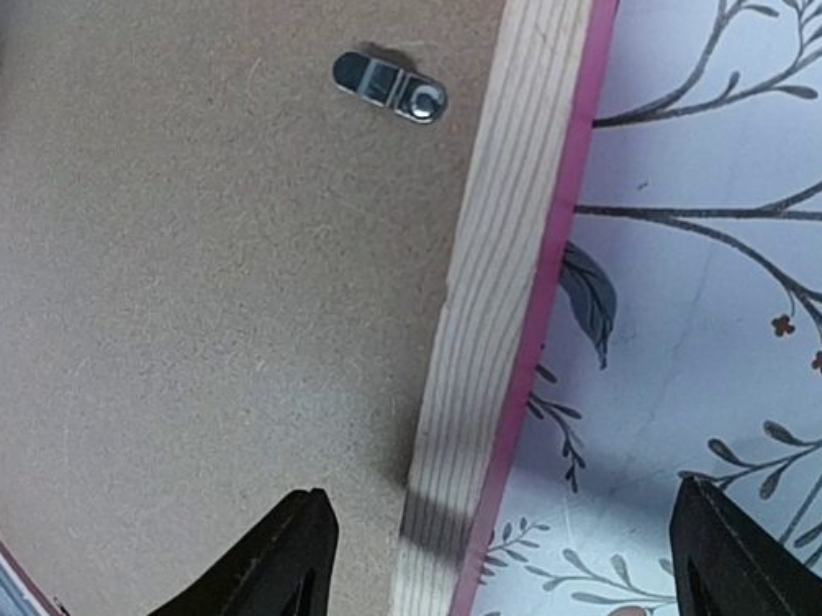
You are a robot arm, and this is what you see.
For a straight-on approach to the metal clip at (415, 97), what lateral and vertical repositioning does the gripper need first in inches?

Left by 0.7 inches and up by 2.5 inches.

Along the tool's pointing axis, how far past the tip is the metal clip at (415, 97) in inches?

2.0 inches.

